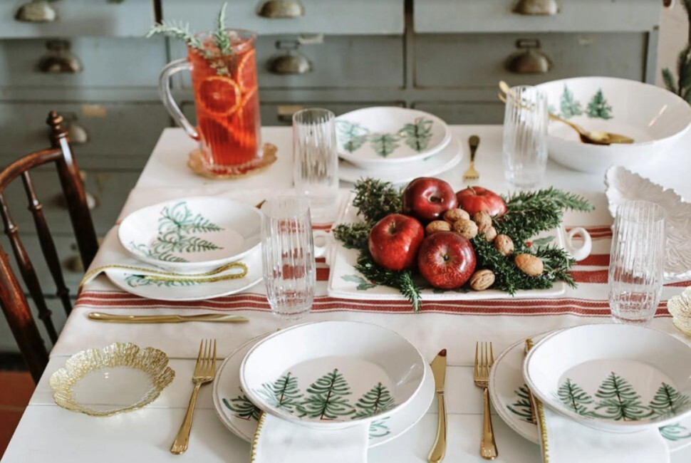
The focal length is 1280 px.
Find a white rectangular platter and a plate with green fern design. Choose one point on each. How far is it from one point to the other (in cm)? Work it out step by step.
White rectangular platter: at (372, 291), depth: about 180.0 cm
Plate with green fern design: at (249, 412), depth: about 156.4 cm
Difference across the image: about 20.5 cm
Depth difference = 180.0 - 156.4 = 23.6 cm
Distance = sqrt(difference across the image^2 + depth difference^2) = sqrt(20.5^2 + 23.6^2) = 31.3 cm
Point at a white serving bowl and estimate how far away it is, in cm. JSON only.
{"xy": [333, 374], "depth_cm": 162.3}
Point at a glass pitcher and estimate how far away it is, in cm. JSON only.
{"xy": [221, 102], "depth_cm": 218.4}
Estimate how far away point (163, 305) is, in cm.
181.7
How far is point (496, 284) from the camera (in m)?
1.794
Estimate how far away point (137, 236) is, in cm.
198.5
